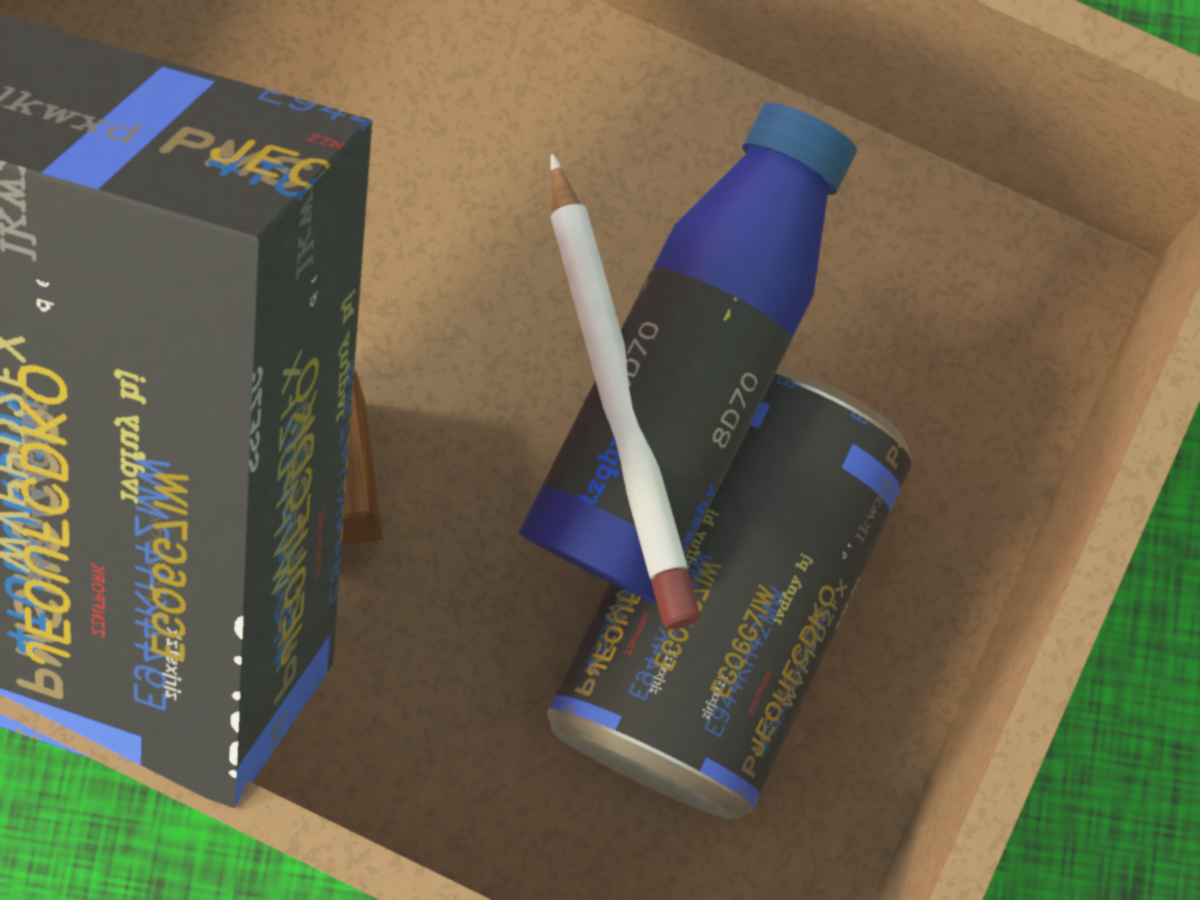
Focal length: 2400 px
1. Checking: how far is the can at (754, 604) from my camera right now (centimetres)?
67.5
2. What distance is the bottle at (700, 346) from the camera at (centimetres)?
65.2
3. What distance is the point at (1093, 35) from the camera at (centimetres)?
65.8
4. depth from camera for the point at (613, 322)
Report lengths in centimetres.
66.2
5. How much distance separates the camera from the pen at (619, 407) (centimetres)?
65.2
